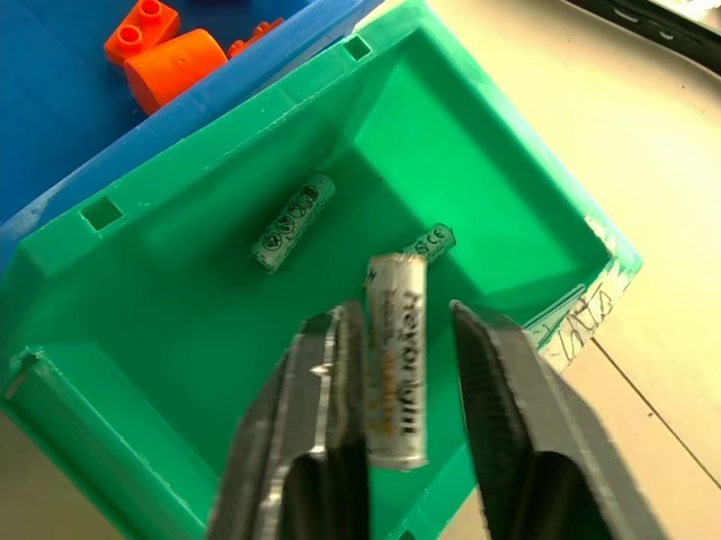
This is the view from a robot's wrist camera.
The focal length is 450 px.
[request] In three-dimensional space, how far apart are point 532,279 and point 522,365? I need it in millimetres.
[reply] It comes to 133 millimetres.
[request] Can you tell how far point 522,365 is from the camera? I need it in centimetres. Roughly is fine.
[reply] It's roughly 7 centimetres from the lens.
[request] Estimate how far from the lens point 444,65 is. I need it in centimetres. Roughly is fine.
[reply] Roughly 15 centimetres from the viewpoint.
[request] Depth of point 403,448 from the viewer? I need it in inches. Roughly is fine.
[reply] That's 4 inches.
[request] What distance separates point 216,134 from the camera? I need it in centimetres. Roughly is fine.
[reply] Roughly 12 centimetres.
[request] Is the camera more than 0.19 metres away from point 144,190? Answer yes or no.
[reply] No
